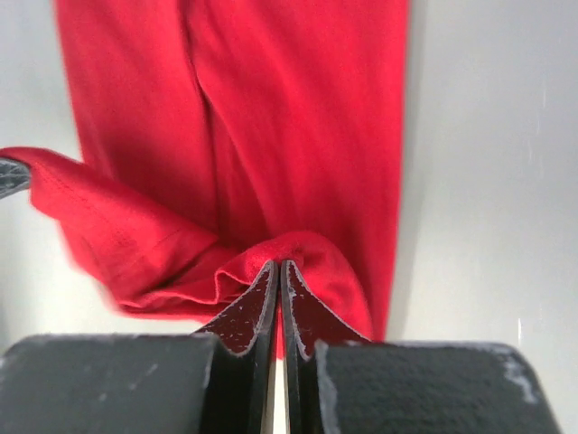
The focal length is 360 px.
pixel (81,70) compared to pixel (467,205), nearer	Pixel (467,205).
pixel (78,79) z distance from camera	236mm.
pixel (81,70) → pixel (364,139) length	192mm.
